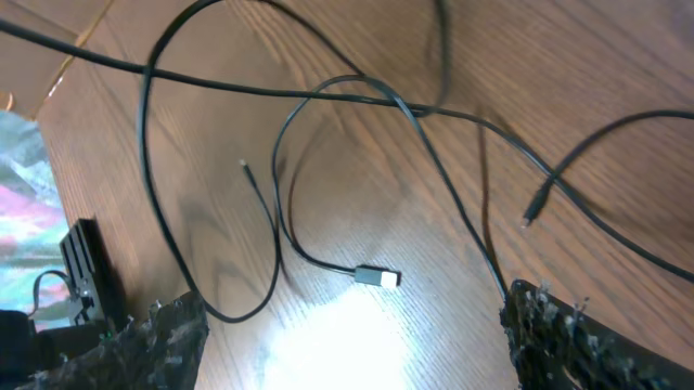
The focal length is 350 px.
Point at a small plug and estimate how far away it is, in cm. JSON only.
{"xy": [370, 275], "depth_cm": 32.3}
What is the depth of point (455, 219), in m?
0.299
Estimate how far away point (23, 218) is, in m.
0.897
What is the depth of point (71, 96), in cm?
66.8
